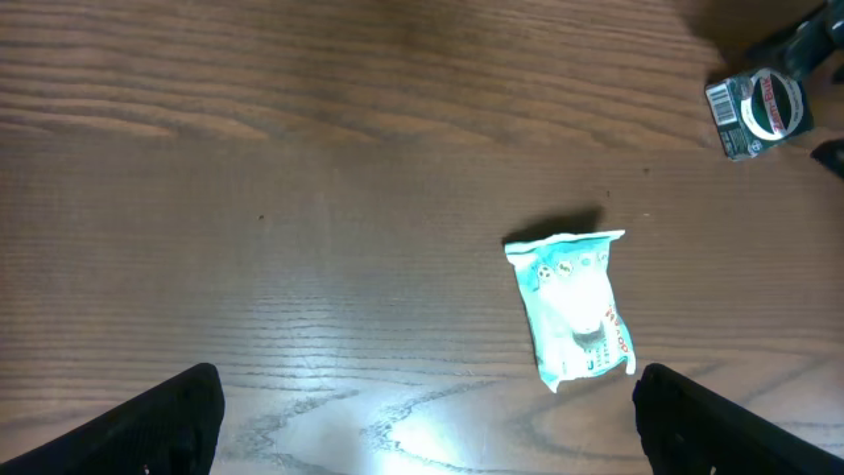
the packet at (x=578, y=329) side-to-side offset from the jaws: 4.5 inches right
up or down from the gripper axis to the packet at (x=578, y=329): down
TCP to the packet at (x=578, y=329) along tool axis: 7.4 inches
